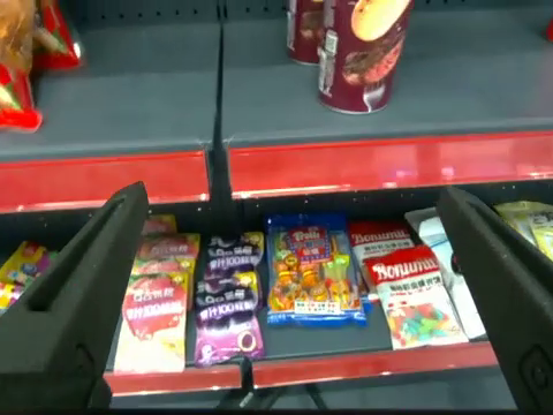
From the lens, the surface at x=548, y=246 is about 0.715 meters away.
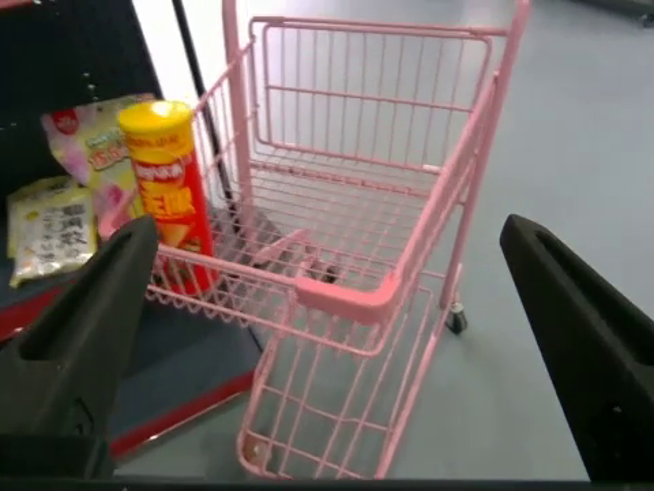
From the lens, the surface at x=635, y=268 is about 1.394 meters away.
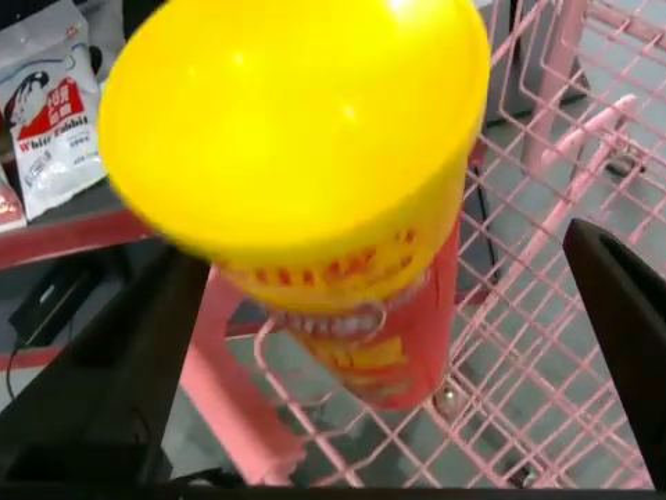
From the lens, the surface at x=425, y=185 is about 0.065 meters away.
